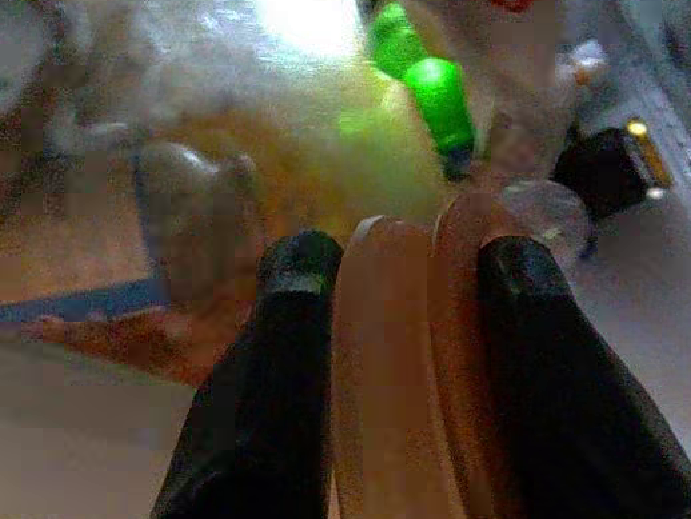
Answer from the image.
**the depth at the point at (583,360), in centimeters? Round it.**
6

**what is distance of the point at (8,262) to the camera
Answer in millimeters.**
224

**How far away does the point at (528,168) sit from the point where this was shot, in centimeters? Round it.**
34

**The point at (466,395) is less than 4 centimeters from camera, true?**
No.

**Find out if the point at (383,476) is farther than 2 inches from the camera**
Yes.

